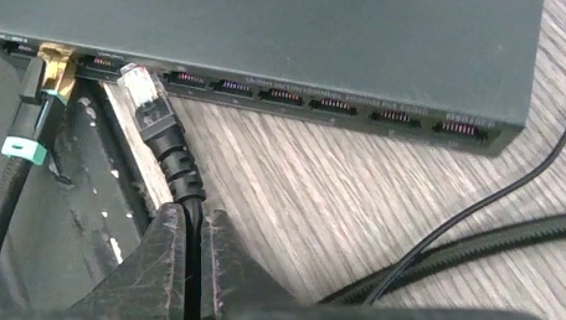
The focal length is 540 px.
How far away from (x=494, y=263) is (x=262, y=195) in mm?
62

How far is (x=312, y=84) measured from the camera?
0.138m

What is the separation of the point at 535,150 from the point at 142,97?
0.107 metres

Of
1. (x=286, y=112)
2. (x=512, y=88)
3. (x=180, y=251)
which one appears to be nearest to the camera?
(x=180, y=251)

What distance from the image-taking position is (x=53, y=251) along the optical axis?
0.153 metres

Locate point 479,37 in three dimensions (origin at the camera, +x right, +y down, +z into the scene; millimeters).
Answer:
(47, -30, 139)

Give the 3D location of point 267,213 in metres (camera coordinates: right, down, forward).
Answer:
(-0.005, 0.015, 0.153)

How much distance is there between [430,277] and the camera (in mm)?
144

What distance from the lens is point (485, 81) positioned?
0.135 meters

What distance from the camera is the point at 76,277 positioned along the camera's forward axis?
0.150 metres

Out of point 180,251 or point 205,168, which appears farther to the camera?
point 205,168

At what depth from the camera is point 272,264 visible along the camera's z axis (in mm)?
148

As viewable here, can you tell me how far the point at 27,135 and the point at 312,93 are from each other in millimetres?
81

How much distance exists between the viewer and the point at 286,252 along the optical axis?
14.9 cm

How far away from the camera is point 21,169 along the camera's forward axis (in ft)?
0.471

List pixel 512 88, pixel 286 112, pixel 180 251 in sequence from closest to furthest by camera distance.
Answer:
1. pixel 180 251
2. pixel 512 88
3. pixel 286 112

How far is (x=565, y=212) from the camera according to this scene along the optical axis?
0.481 feet

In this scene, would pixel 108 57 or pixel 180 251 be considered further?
pixel 108 57

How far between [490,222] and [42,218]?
0.418 feet

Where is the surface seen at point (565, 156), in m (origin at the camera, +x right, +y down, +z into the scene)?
(0.073, -0.001, 0.152)

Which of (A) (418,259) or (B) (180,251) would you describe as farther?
(A) (418,259)

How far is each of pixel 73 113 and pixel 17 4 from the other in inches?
1.49

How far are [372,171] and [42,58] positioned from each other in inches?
4.05
